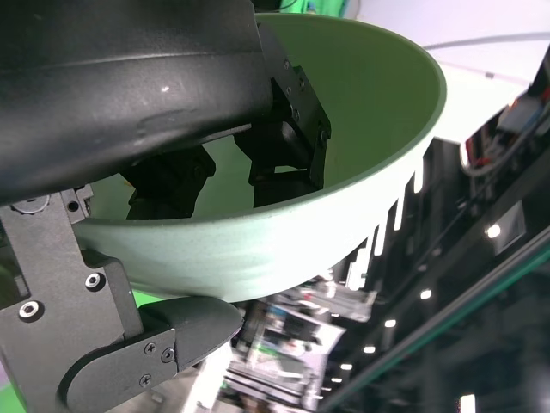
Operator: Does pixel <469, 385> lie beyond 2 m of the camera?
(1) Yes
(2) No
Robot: 1
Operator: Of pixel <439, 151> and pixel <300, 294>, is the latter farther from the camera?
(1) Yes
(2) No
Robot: 2
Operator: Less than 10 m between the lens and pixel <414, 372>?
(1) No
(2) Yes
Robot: 2
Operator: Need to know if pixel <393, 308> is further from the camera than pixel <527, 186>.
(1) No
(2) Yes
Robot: 2
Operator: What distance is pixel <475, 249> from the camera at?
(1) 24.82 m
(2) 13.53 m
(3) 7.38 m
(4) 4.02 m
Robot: 4
